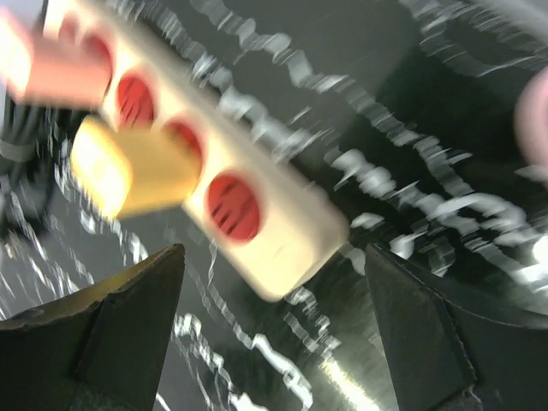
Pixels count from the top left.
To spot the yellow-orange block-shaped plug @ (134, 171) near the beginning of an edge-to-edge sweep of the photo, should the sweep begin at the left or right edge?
Left

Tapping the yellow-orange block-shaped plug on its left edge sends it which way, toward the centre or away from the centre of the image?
Toward the centre

